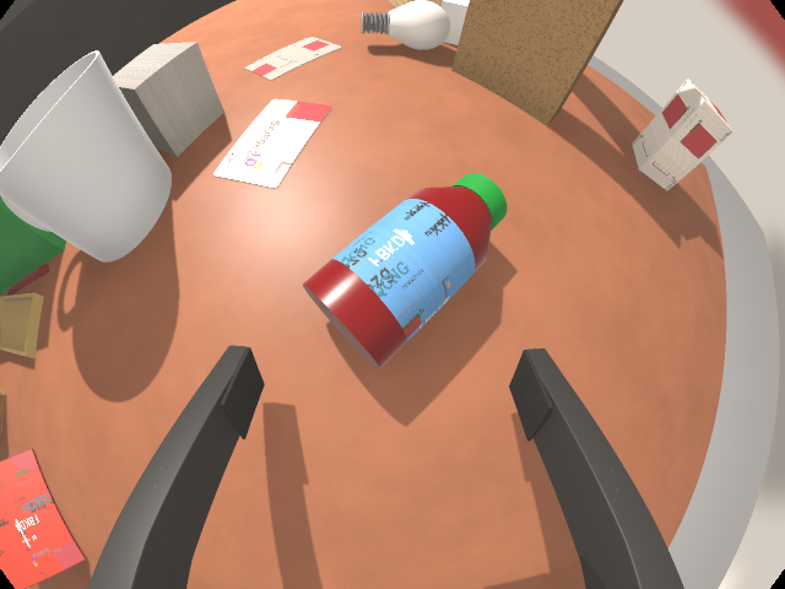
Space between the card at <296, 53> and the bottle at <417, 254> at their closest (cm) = 19.5
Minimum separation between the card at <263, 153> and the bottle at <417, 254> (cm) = 7.6
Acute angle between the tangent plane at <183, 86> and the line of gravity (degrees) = 0
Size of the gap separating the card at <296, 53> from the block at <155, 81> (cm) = 5.2
